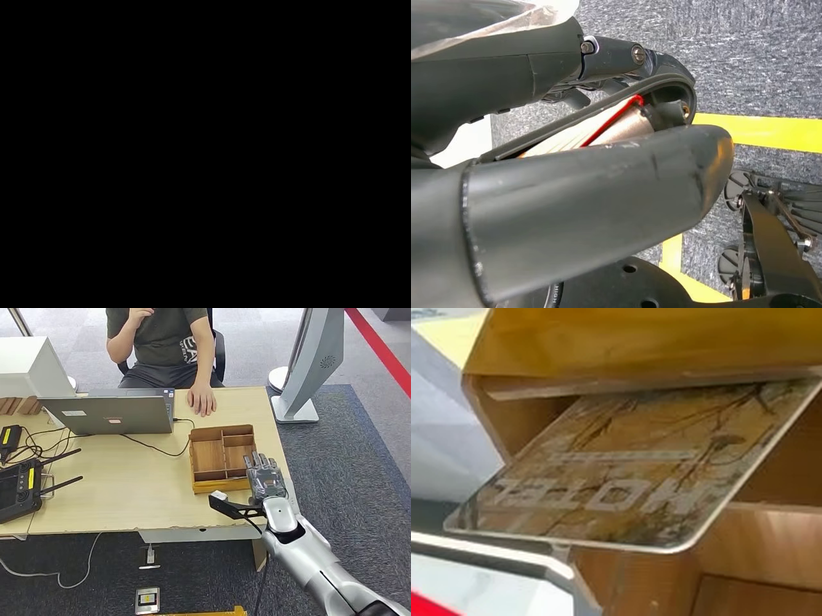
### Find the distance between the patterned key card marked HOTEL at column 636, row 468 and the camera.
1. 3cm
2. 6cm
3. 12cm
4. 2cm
3

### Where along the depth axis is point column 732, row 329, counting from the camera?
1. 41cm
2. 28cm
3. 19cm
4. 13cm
4

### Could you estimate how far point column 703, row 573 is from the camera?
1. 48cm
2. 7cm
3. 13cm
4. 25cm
4

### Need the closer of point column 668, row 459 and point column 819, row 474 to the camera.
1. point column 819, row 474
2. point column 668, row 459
2

